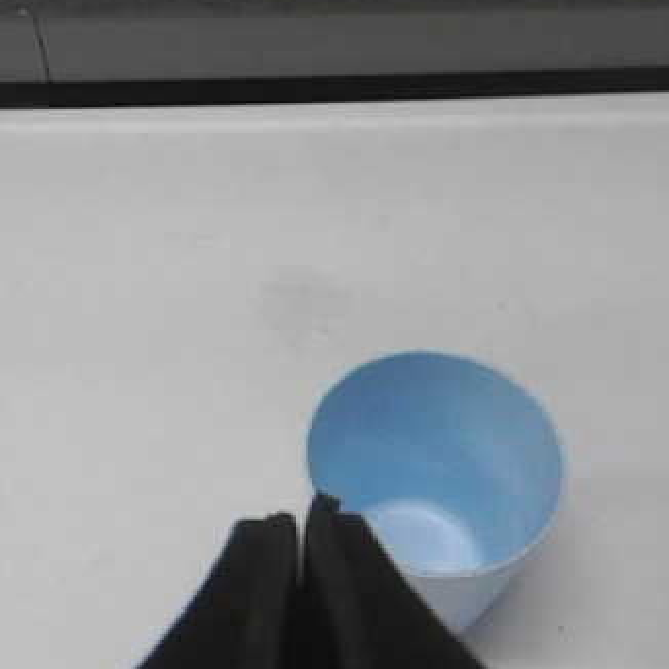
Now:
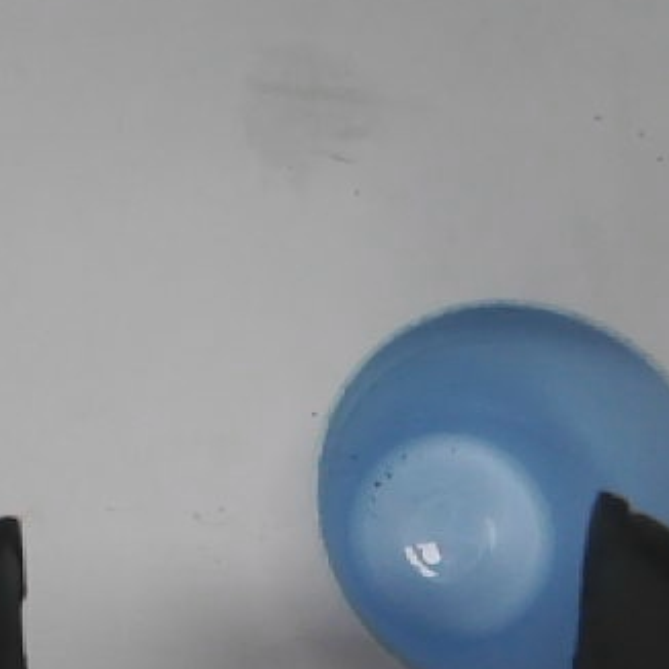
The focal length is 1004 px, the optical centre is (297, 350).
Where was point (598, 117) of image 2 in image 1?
[502, 304]
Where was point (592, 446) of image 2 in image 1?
[498, 476]
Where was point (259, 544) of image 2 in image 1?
hidden
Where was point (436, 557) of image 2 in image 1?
hidden
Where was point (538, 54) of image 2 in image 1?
[459, 267]
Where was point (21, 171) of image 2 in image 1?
[102, 340]
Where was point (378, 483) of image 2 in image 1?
hidden
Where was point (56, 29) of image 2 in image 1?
[130, 256]
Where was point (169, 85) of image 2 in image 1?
[206, 287]
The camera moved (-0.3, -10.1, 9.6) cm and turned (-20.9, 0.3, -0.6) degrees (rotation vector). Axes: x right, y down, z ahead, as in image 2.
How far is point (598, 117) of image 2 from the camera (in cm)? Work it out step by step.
In image 1: (502, 304)
Lens distortion: small
With the camera's turn undone = (502, 304) rotated by (20.9, -0.3, 0.6) degrees = (517, -84)
Shift in y = -84 − 117 = -201 px
Pixels from centre = -84 − 350 = -434 px
Depth = (focal length × move down − pixels from centre × move ahead) / shift = (1004 × (-10.1) − (-434) × 9.6) / (-201) = (-10140.4 − (-4166.4)) / (-201) = -5974 / (-201) = 29.7 cm
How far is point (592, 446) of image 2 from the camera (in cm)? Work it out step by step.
In image 1: (498, 476)
Lens distortion: small
With the camera's turn undone = (498, 476) rotated by (20.9, -0.3, 0.6) degrees = (497, 107)
Shift in y = 107 − 446 = -339 px
Pixels from centre = 107 − 350 = -243 px
Depth = (focal length × move down − pixels from centre × move ahead) / shift = (1004 × (-10.1) − (-243) × 9.6) / (-339) = (-10140.4 − (-2332.8)) / (-339) = -7807.6 / (-339) = 23.0 cm
